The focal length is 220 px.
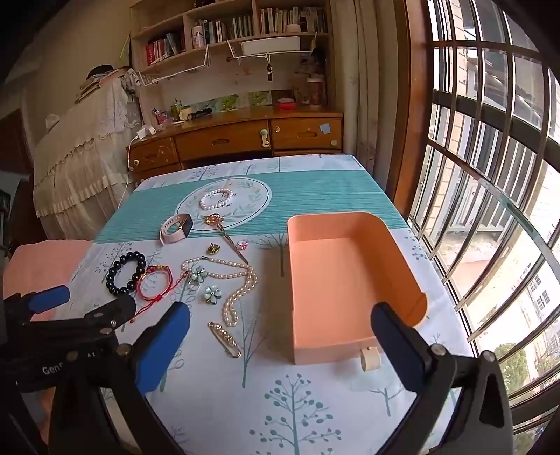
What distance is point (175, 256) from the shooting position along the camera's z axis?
0.309m

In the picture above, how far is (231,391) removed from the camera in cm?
16.4

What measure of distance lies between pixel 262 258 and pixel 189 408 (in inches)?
8.33

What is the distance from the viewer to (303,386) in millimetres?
165

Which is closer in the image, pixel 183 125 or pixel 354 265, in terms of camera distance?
pixel 354 265

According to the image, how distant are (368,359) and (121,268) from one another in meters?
0.383

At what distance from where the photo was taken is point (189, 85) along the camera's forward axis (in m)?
1.114

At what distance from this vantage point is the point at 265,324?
0.717ft

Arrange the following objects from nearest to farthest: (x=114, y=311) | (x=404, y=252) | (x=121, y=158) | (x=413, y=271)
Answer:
(x=114, y=311)
(x=413, y=271)
(x=404, y=252)
(x=121, y=158)

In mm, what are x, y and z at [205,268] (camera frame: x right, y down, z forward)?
(-106, 38, 287)

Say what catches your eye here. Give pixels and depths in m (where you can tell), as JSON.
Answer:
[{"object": "gold bar pin", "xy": [224, 340], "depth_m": 0.206}, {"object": "barred window", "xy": [490, 175]}, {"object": "empty orange box", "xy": [343, 277], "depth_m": 0.254}]

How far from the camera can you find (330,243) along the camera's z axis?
0.299 m

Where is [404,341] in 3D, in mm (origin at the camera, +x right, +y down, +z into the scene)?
(51, 41, 70)

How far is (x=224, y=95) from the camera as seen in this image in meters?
1.194

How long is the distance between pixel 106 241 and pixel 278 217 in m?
0.384

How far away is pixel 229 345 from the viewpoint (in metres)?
0.201

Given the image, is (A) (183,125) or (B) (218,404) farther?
(A) (183,125)

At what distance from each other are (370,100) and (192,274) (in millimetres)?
951
